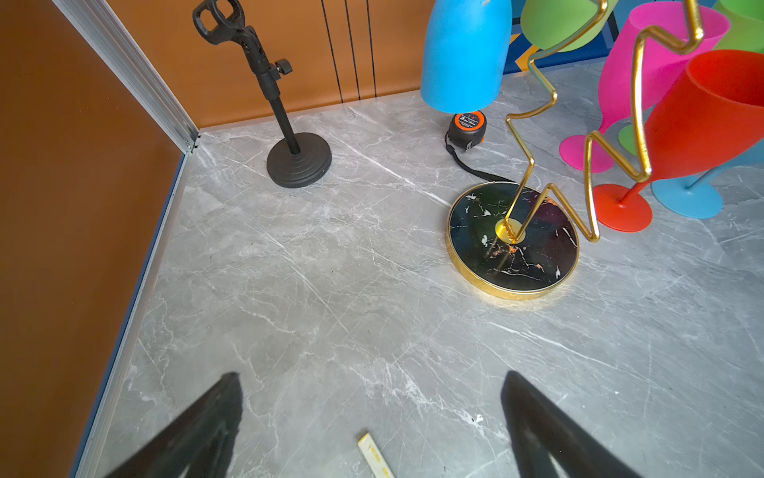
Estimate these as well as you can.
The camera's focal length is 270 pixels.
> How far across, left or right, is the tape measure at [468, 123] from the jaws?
Roughly 14.8 cm to the right for the tape measure at [468, 123].
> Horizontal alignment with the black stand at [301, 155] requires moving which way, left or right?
Pretty sure it's left.
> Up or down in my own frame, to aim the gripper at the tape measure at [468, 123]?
In the tool frame, the vertical direction toward the tape measure at [468, 123] is up.
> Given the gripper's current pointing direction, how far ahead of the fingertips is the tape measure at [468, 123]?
Close to 38.8 cm.
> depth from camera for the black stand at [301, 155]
Around 44.5 cm.
